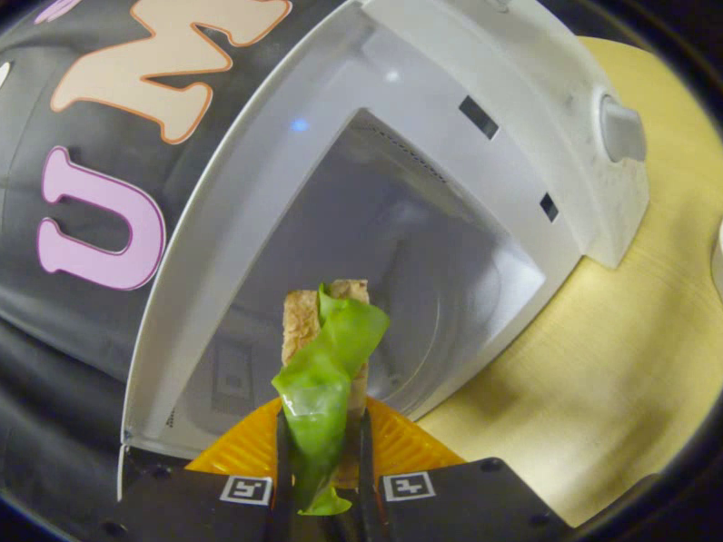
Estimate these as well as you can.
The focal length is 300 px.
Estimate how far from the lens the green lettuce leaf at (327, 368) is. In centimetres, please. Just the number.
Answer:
10
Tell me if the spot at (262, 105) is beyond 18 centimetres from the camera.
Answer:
no
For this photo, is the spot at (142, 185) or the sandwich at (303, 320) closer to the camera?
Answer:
sandwich at (303, 320)
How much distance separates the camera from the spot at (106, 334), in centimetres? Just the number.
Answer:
46
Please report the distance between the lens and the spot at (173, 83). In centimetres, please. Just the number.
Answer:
28
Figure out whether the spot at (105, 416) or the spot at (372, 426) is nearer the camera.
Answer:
spot at (372, 426)
